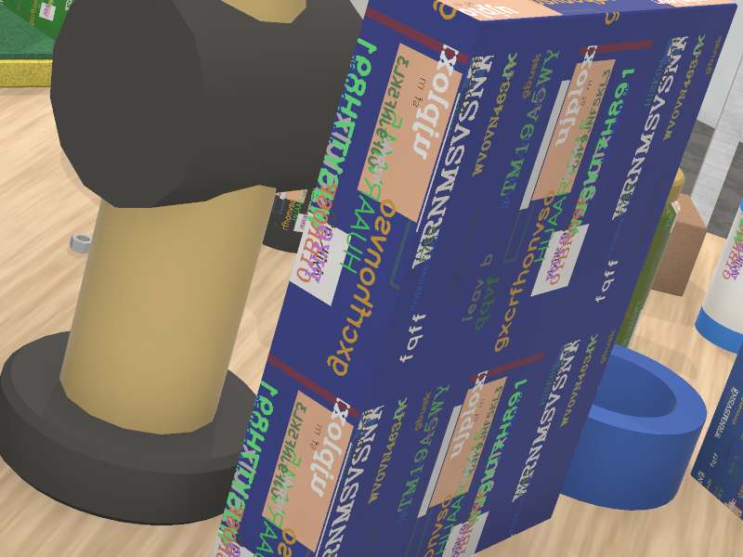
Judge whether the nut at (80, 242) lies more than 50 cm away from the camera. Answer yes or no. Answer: Yes
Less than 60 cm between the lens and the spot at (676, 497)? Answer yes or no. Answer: No
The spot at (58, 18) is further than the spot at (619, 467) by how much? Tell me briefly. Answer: My estimate is 44.6 cm.
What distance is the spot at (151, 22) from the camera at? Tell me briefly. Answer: Depth: 76.3 cm.
